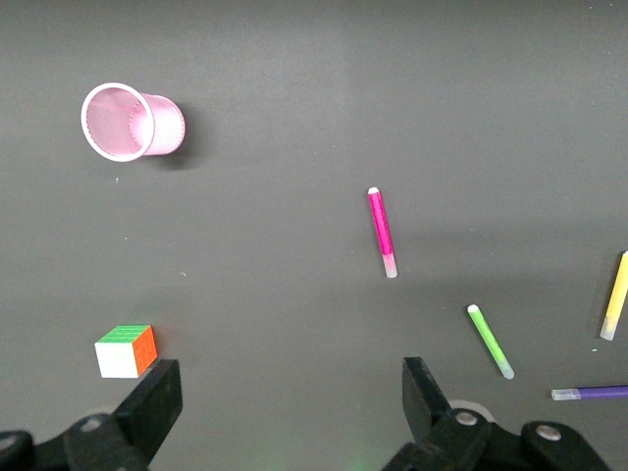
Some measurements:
camera-to-small colour cube at (126, 350) distance ... 570 millimetres
sensor-to-point (296, 222) distance ... 554 millimetres
closer to viewer point (27, 228) vs point (548, 94) ... Point (548, 94)
point (252, 202) z-depth ... 553 millimetres
measured depth of point (179, 147) ... 543 millimetres
depth at point (282, 215) ... 553 millimetres
camera range to point (324, 154) ... 525 millimetres
